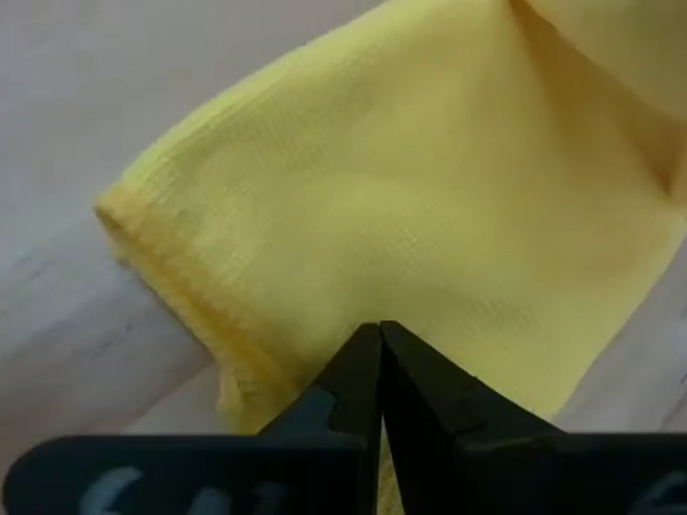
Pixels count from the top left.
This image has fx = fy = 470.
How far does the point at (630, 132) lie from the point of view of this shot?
14.8 centimeters
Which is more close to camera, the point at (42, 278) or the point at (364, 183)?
the point at (42, 278)
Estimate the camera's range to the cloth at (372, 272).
11.7 centimeters
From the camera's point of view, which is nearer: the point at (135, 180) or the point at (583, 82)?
the point at (135, 180)
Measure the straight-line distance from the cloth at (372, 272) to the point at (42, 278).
7.5 centimeters
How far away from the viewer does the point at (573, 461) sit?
3.5 centimeters
